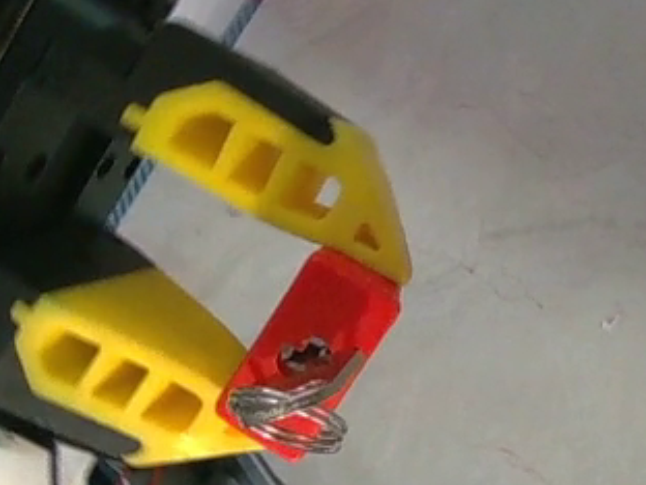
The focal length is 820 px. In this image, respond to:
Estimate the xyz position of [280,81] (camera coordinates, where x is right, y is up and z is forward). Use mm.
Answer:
(-8, 31, 161)

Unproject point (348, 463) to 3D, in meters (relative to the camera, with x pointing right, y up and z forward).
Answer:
(0.014, -0.111, 0.407)

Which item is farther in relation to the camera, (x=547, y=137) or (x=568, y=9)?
(x=568, y=9)

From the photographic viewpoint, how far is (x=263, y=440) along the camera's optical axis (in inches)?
6.31

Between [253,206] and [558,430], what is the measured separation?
0.696ft

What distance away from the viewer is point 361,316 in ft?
0.508

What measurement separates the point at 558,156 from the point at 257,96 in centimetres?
26.7

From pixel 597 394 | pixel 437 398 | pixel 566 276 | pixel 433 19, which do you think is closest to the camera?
pixel 597 394

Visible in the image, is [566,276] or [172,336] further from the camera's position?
[566,276]

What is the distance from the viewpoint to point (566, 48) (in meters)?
0.424

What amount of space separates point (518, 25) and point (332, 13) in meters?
0.212

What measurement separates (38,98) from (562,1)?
1.155 ft

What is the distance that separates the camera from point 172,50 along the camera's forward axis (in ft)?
0.511

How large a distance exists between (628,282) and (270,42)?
0.446 metres

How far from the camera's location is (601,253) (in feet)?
1.140

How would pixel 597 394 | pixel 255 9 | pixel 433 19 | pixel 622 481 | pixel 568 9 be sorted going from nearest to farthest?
pixel 622 481, pixel 597 394, pixel 568 9, pixel 433 19, pixel 255 9

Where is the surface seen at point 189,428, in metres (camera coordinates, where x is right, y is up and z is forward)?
(-0.028, -0.039, 0.175)

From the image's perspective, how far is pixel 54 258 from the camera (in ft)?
0.611

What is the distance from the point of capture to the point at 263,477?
45.1 cm

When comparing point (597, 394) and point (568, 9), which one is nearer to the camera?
point (597, 394)

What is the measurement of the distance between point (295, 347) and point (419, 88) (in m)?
0.376

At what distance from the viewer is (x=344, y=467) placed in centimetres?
40.7

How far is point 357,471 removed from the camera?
1.311ft
